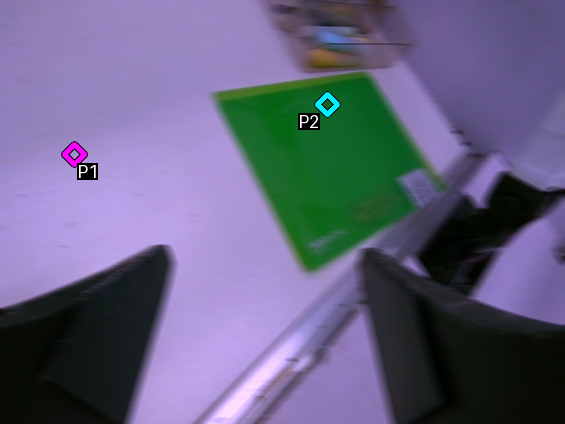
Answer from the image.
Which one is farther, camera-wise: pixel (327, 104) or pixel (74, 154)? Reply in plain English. It would be pixel (327, 104).
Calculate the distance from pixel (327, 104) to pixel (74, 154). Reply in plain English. roughly 0.347 meters
